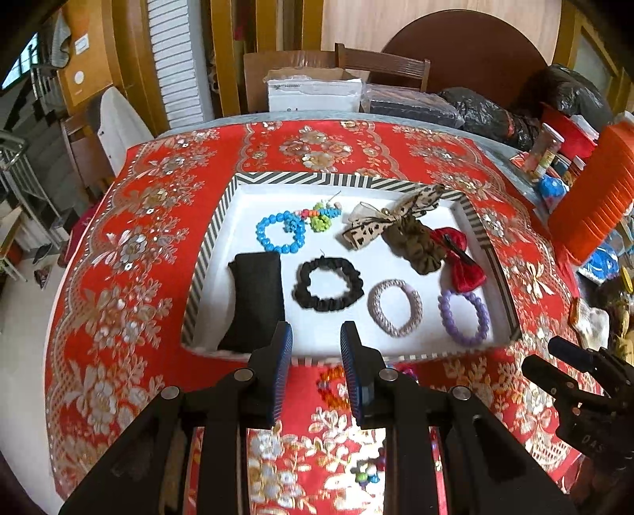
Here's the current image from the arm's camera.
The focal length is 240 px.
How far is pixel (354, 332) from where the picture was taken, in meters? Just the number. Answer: 0.106
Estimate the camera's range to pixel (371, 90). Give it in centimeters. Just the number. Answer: 58.3
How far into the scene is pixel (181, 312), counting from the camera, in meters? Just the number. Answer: 0.224
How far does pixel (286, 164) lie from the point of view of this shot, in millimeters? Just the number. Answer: 372
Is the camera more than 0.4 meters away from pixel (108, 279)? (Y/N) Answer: N.
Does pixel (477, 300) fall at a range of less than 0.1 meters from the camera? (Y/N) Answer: N.
